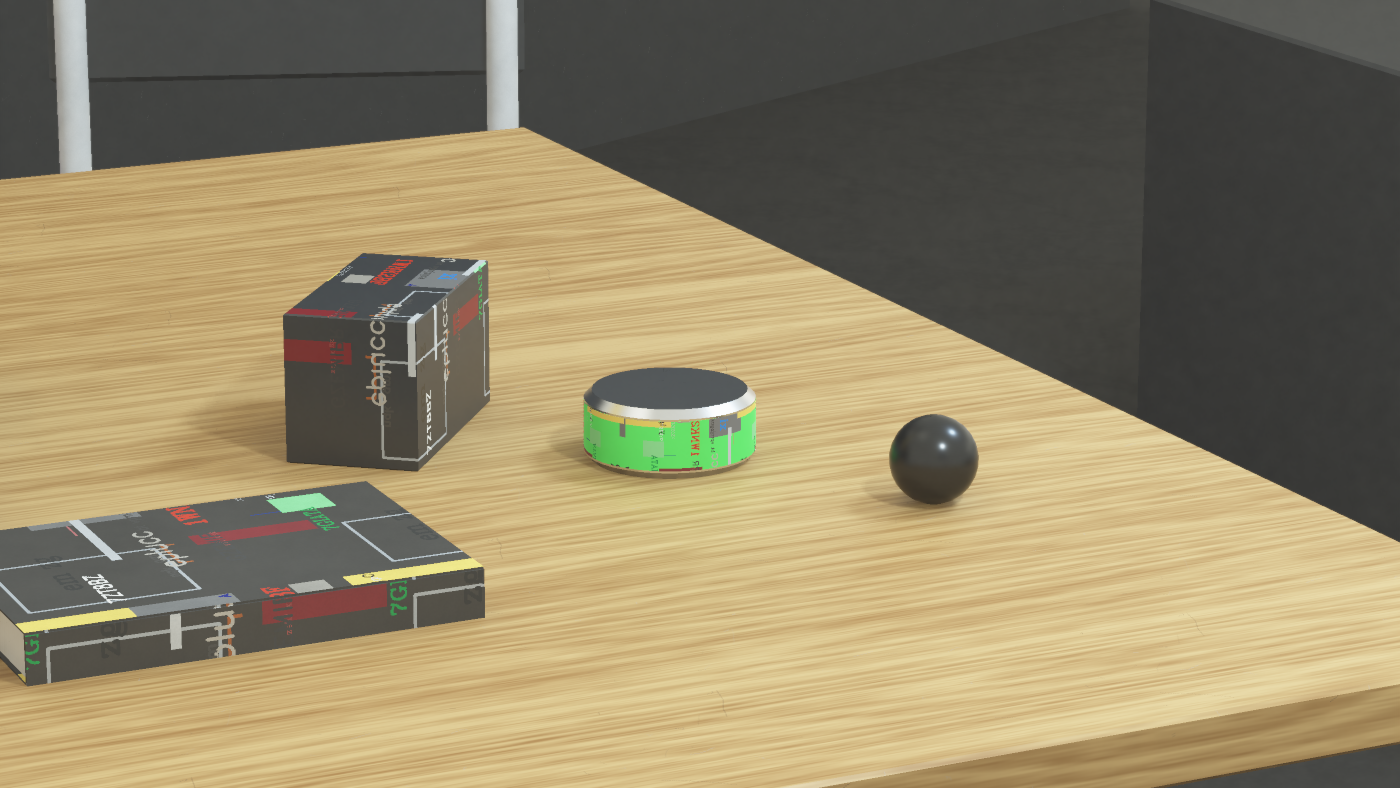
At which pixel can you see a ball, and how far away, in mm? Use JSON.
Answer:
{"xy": [933, 459], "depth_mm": 1979}

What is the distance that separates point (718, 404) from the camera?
2.042 meters

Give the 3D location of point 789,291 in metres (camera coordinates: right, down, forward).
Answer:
(0.051, -0.058, 2.394)

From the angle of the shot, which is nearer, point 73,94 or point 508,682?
point 508,682

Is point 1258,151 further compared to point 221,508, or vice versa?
point 1258,151

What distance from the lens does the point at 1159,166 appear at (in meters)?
4.501

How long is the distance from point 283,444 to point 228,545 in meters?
0.237

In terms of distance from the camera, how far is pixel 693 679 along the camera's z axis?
1765mm

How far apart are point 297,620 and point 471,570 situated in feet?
0.269

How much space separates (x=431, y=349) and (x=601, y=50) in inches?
155.23

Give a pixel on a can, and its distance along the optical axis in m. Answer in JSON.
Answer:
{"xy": [669, 422], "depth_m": 2.030}

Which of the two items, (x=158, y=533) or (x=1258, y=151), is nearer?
(x=158, y=533)

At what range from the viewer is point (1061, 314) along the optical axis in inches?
200.53

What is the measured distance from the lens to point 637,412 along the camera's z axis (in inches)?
80.10

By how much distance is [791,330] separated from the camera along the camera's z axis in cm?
231.2

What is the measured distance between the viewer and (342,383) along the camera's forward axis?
2.049 m

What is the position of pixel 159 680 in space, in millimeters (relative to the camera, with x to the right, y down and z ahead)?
(-227, 120, 1763)

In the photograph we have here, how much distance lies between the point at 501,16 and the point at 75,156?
39.6 cm

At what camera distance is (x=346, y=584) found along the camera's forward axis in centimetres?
181.2
